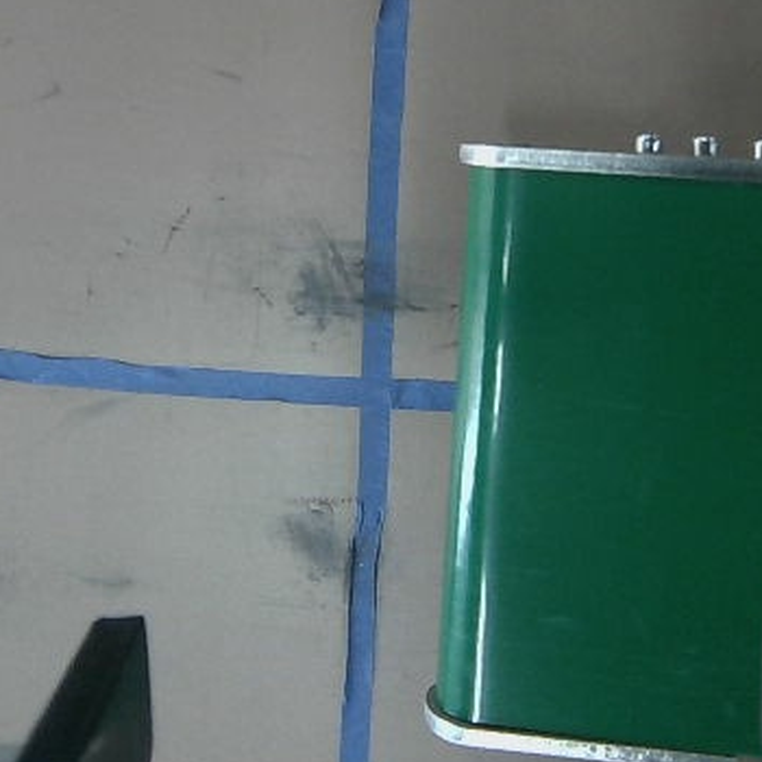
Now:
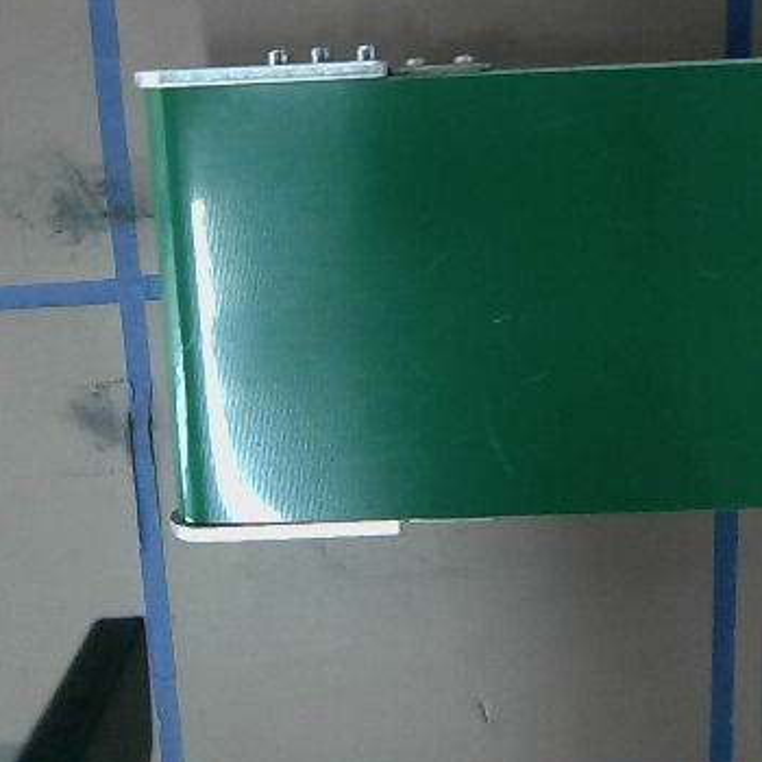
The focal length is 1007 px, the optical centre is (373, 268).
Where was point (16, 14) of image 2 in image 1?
[287, 53]
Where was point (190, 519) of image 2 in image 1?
[453, 710]
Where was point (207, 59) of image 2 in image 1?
[514, 133]
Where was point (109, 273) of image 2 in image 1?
[354, 370]
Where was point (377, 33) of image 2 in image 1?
[724, 119]
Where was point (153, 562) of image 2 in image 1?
[356, 721]
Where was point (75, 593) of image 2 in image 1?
[255, 745]
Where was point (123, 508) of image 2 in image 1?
[327, 651]
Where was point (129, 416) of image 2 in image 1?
[353, 544]
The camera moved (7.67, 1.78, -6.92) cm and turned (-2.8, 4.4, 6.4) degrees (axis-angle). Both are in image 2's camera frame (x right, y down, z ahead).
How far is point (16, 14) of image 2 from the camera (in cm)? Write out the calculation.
Match in image 1: (287, 53)
Lens distortion: small
Without the rotation = (287, 53) rotated by (2.8, -4.4, -6.4) degrees = (180, 14)
Disparity in x = 180 − 16 = 164 px
Pixels from centre = 180 − 373 = -193 px
Depth = (focal length × move right − pixels from centre × move ahead) ÷ disparity = (1007 × 7.67 − (-193) × (-6.92)) ÷ 164 = (7723.69 − 1335.56) ÷ 164 = 6388.13 ÷ 164 = 39.0 cm
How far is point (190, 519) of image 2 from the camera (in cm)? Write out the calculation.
Match in image 1: (453, 710)
Lens distortion: small
Without the rotation = (453, 710) rotated by (2.8, -4.4, -6.4) degrees = (420, 644)
Disparity in x = 420 − 190 = 230 px
Pixels from centre = 420 − 373 = 47 px
Depth = (focal length × move right − pixels from centre × move ahead) ÷ disparity = (1007 × 7.67 − 47 × (-6.92)) ÷ 230 = (7723.69 − (-325.24)) ÷ 230 = 8048.93 ÷ 230 = 35.0 cm
